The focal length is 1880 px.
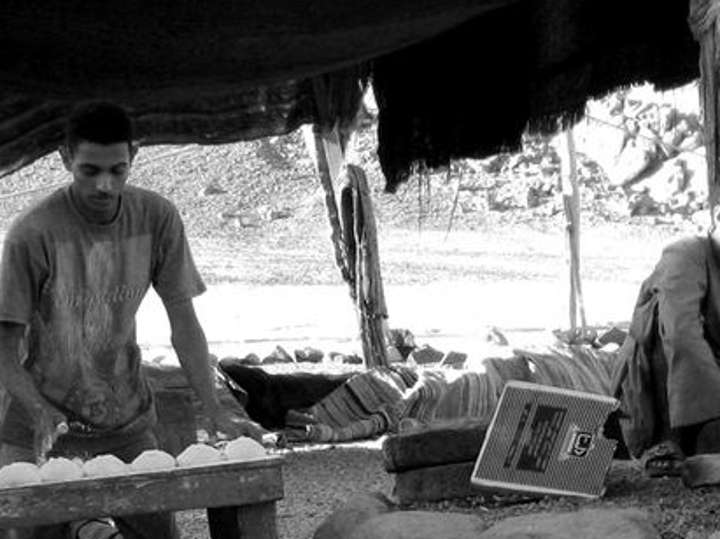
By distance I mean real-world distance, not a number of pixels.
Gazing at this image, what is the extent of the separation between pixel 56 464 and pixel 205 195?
22.6m

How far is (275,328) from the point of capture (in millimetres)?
17688

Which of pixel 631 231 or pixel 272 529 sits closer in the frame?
pixel 272 529

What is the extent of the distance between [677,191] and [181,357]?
21.8 metres

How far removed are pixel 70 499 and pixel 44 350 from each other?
0.55m

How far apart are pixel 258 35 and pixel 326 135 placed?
253cm

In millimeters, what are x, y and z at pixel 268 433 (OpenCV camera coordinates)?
(-494, 888, 10195)

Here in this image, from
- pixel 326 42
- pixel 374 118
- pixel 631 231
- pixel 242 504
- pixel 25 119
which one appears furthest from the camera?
pixel 631 231

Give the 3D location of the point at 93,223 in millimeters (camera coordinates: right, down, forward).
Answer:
(-750, -131, 5318)

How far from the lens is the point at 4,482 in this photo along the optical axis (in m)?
4.92

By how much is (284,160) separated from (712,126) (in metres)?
21.5

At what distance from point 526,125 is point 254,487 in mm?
4842

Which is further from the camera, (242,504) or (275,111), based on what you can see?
(275,111)

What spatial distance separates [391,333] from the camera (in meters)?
12.4

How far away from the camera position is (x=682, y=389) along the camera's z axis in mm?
5984

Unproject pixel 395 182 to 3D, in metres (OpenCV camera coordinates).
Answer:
(0.19, -0.47, 10.21)

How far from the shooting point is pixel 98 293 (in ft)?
17.4

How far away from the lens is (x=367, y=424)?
10.0 m

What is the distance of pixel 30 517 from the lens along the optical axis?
4.90 meters

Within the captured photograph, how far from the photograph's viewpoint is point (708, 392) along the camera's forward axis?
594 cm

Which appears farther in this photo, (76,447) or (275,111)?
(275,111)

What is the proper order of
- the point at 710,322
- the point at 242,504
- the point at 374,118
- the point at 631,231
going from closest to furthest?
1. the point at 242,504
2. the point at 710,322
3. the point at 374,118
4. the point at 631,231

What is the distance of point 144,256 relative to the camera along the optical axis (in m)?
5.36
